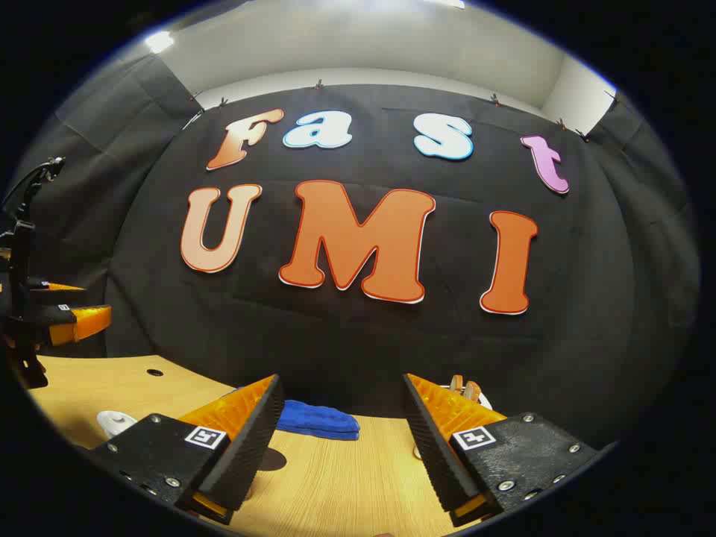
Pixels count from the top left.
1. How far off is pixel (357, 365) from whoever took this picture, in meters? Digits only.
0.550
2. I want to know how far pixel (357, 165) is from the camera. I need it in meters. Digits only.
0.652
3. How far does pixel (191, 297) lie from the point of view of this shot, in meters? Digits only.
0.606
